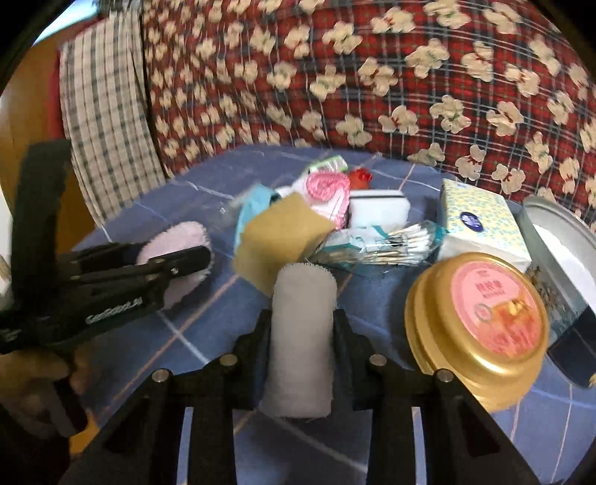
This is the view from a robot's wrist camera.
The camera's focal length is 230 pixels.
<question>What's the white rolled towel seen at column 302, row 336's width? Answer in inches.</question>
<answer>About 1.1in, judging by the image.</answer>
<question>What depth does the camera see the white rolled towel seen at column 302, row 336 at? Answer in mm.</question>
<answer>The depth is 99mm.</answer>
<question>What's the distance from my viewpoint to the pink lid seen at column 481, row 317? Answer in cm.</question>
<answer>Its depth is about 9.5cm.</answer>
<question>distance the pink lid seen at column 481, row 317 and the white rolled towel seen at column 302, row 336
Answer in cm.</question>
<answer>My estimate is 10.0cm.</answer>
